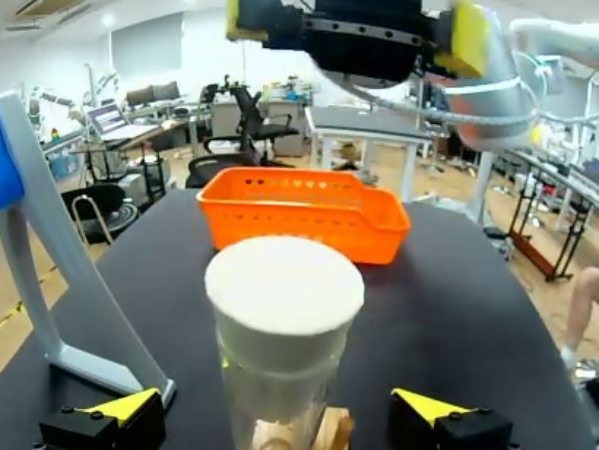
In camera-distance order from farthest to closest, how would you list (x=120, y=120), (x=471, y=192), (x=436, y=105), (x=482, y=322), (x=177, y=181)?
(x=436, y=105)
(x=471, y=192)
(x=177, y=181)
(x=120, y=120)
(x=482, y=322)

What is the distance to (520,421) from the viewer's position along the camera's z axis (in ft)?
0.665

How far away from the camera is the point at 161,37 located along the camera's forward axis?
4495 mm

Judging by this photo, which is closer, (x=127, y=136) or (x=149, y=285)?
(x=149, y=285)

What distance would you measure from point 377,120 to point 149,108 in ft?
13.655

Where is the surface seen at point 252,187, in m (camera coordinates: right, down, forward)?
(-0.081, -0.066, 0.534)

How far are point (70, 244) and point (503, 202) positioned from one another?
402.0 centimetres

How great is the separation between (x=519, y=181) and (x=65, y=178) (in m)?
6.509

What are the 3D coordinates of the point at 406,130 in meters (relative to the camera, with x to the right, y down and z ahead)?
(0.656, -0.595, 1.772)

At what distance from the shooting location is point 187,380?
0.814 ft

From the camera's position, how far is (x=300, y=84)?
146.02 inches

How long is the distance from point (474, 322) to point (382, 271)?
0.485 ft

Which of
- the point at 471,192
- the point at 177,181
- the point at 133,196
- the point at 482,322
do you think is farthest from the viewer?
the point at 471,192

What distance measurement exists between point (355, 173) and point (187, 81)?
4086mm

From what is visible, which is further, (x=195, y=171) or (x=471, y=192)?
(x=471, y=192)

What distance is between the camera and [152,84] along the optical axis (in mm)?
4920

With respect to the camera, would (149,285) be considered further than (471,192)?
No

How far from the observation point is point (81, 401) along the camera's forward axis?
0.671 feet

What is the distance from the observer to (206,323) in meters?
0.317

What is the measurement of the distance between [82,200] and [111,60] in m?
5.690

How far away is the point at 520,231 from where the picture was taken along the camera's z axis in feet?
7.347

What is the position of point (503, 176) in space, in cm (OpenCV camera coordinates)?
(331.5, -94.6, 425.6)

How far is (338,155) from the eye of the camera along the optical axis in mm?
3608
